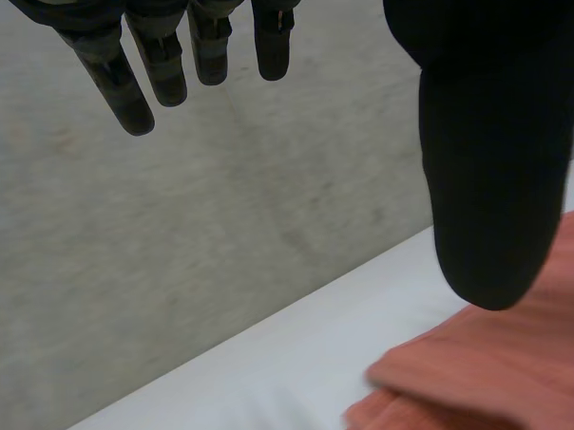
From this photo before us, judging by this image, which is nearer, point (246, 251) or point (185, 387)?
point (185, 387)

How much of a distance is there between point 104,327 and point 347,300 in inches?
15.18

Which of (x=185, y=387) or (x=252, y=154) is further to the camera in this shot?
(x=252, y=154)

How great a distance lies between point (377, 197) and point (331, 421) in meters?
0.511

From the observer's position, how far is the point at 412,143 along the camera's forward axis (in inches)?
30.98

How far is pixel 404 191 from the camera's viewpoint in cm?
77.2

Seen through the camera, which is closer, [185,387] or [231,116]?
[185,387]

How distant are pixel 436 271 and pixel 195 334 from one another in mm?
399

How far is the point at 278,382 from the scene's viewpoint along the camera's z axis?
41.5 centimetres

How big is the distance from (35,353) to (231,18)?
2.112ft

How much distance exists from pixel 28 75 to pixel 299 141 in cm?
44.9

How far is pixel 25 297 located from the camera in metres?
0.554

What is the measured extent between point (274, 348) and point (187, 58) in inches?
19.75

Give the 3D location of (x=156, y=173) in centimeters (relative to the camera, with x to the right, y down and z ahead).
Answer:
(-21.8, -7.0, 62.2)

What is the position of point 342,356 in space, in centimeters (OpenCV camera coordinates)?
(6.1, 15.6, 40.7)

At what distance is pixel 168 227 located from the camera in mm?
623

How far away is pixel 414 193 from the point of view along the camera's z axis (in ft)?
2.557

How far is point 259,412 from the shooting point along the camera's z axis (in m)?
0.373

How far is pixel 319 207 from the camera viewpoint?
2.331 feet

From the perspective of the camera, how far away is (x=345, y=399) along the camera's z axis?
32.8cm

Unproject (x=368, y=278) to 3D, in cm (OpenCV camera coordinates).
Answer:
(13.6, 10.7, 62.4)
